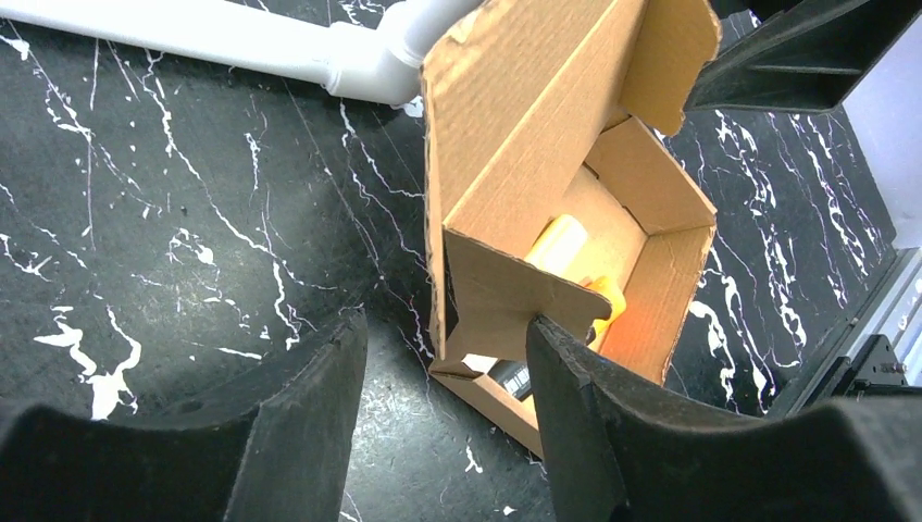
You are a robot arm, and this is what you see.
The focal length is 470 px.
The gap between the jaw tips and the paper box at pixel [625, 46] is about 16.5 centimeters.
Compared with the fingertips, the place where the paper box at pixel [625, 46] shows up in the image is higher.
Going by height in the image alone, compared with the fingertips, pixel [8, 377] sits lower.
